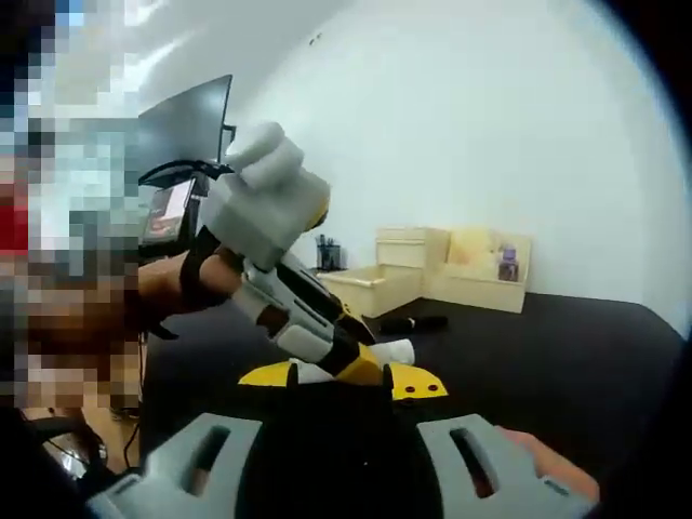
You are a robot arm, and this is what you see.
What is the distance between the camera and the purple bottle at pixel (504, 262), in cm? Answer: ~35.1 cm
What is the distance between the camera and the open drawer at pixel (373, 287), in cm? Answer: ~33.7 cm
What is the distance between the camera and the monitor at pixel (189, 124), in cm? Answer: ~57.4 cm
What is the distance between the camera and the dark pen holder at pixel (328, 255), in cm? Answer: ~89.9 cm
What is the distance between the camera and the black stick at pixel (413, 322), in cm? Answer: ~28.6 cm
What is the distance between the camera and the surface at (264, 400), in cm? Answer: ~7.0 cm
